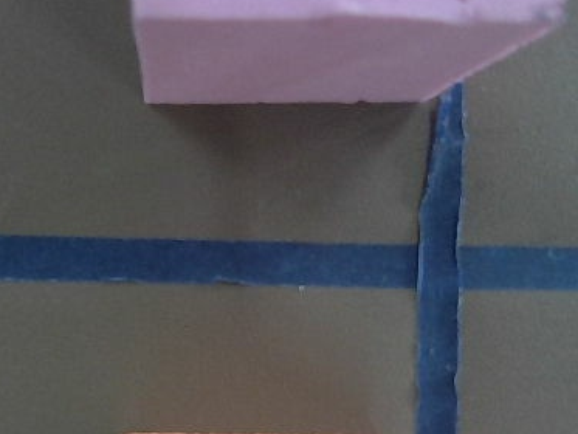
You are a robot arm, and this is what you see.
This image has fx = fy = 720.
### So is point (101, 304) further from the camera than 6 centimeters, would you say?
Yes

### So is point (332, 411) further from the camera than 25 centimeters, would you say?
No

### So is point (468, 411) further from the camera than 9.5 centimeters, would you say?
Yes

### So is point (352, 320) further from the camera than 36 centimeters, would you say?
No

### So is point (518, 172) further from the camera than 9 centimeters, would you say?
Yes

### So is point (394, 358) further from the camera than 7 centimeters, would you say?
Yes

